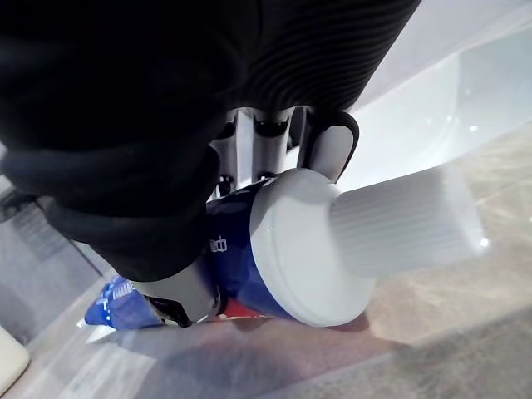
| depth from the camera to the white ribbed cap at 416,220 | 2.6 in. |
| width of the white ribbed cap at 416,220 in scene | 1.0 in. |
